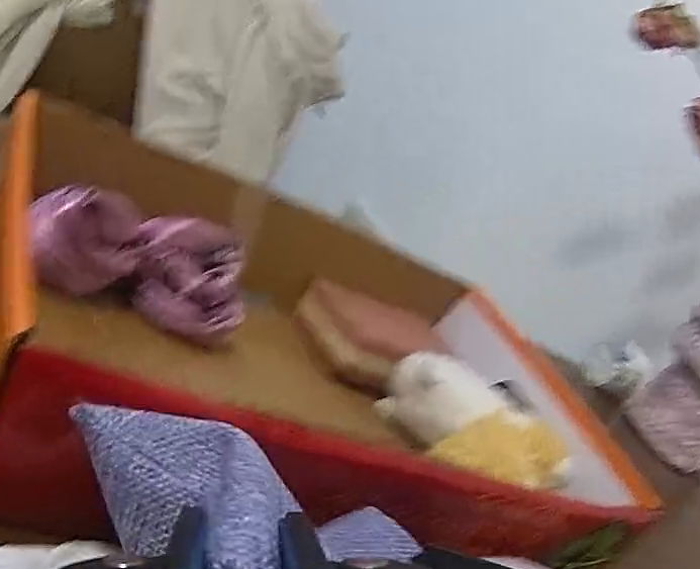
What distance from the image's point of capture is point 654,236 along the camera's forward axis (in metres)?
0.988

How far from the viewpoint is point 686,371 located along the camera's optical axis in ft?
2.475

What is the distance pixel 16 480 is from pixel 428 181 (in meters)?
1.300

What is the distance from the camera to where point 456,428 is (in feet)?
1.312

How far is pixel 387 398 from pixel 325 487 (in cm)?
19.9

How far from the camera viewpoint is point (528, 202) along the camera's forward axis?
121.3cm

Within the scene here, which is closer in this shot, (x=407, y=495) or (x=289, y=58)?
(x=407, y=495)

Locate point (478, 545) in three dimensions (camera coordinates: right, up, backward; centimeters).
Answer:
(5.5, -10.7, -29.9)

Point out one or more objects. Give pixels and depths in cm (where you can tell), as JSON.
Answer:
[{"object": "lavender knitted cloth", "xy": [190, 477], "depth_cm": 14.7}, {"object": "red cardboard box", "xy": [159, 383]}]

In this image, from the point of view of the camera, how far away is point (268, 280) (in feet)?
1.526

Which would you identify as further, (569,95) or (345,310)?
(569,95)

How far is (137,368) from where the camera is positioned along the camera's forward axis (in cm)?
33.1

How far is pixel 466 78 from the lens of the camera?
4.772 ft

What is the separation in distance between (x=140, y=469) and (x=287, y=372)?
260 millimetres

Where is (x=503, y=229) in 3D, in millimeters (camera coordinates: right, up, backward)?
(256, 92, -1238)

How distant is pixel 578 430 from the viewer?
1.369ft

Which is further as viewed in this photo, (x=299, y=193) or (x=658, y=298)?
(x=299, y=193)

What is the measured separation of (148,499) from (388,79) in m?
1.637
